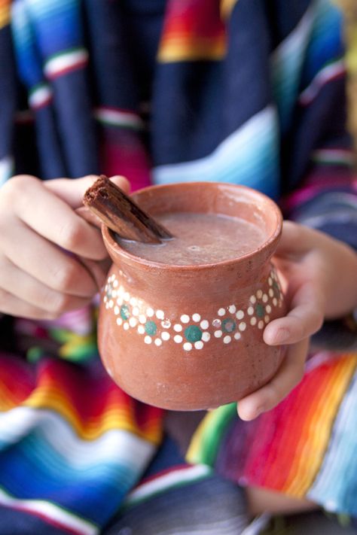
In this image, the depth of the cinnamon stick is roughly 411mm.
The mug rim located at (x=199, y=267) and the clay mug located at (x=193, y=308) are 27mm apart.
The spot at (x=169, y=308) lies at a distance from the cinnamon stick located at (x=123, y=213) of about 49mm.
The direct distance between the spot at (x=145, y=332) and the spot at (x=269, y=287) works out to 65mm.
Seen from the camera, the spot at (x=145, y=332) lies at a depth of 412mm.
The image puts the mug rim at a depth of 385mm.
The clay mug located at (x=193, y=308) has a depth from the camera of 403mm.
Measured from the camera, the spot at (x=169, y=308) is 405mm away.
